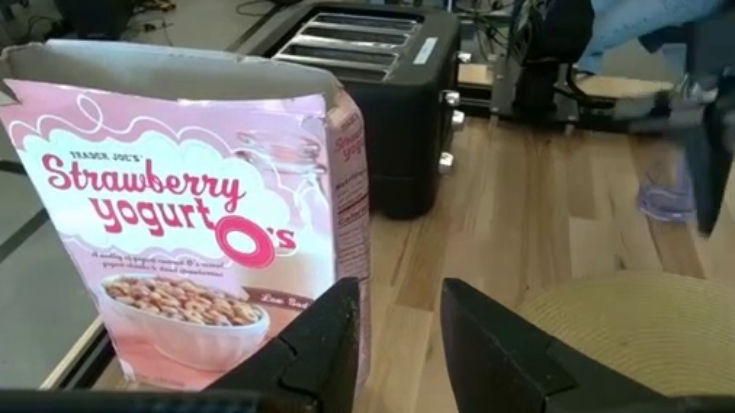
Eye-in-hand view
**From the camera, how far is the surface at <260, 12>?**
143.9 in.

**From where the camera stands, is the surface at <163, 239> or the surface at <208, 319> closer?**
The surface at <163, 239>.

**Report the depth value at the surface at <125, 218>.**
11.3 in.

